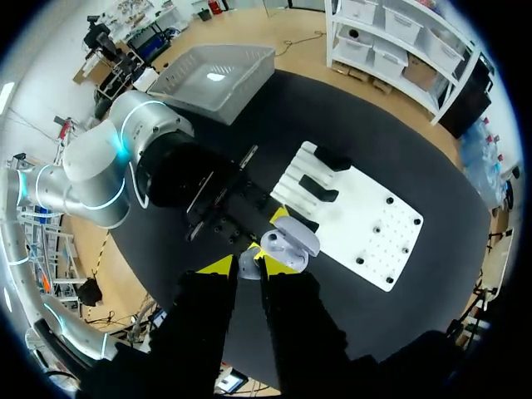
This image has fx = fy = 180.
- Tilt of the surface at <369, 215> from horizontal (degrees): 1°
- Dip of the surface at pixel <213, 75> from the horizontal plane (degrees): 1°
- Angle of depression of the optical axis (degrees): 74°
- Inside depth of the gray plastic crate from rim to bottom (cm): 7.9 cm
